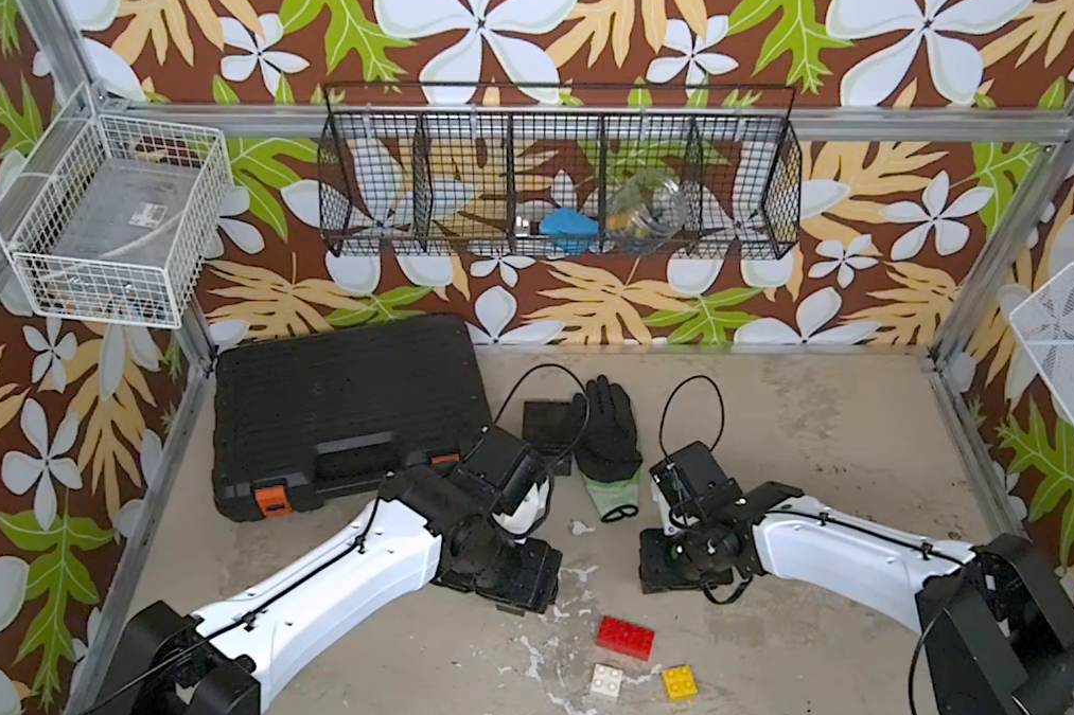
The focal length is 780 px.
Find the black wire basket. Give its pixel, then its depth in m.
(439, 170), 0.988 m
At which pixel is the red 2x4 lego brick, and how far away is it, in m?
(620, 637), 0.911 m
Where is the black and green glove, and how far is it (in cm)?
(602, 409), 113.2 cm
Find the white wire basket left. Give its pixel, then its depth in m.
(117, 220), 0.869 m
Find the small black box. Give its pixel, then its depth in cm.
(543, 427), 106.1 cm
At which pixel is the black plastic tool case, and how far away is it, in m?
(301, 419), 1.071 m
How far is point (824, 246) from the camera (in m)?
1.118
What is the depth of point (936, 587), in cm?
50.7
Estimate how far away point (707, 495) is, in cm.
75.9
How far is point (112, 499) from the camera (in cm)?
102.6
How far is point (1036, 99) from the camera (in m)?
0.942
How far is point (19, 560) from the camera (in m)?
0.826
